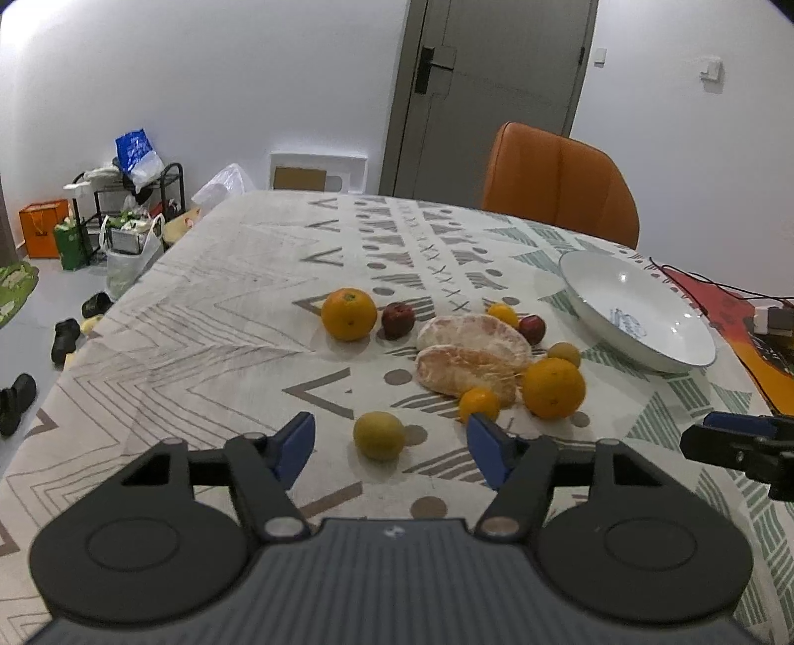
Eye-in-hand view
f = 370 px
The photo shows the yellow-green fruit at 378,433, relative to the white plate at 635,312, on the left.
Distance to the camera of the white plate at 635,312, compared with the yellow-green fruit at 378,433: farther.
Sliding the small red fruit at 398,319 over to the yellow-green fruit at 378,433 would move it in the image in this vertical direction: down.
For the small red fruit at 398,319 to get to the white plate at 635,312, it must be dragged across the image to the right.
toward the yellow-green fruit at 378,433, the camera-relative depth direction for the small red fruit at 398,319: closer
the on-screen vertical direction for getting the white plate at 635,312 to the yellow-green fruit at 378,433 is down
